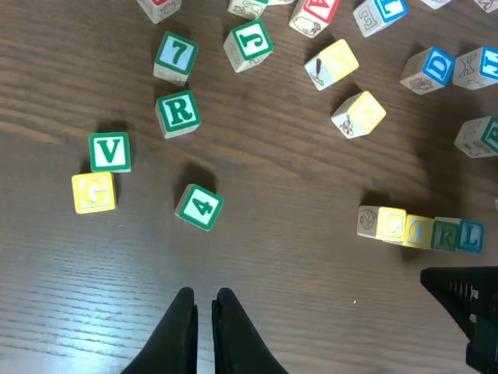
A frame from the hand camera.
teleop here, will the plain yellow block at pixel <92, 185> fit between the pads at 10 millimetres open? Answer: No
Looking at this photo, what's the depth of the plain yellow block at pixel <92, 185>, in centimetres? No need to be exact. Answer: I'd say 26 centimetres.
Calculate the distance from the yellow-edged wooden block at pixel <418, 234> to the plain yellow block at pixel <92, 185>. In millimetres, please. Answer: Approximately 300 millimetres.
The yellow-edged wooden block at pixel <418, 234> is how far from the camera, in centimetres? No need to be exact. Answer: The yellow-edged wooden block at pixel <418, 234> sits about 32 centimetres away.
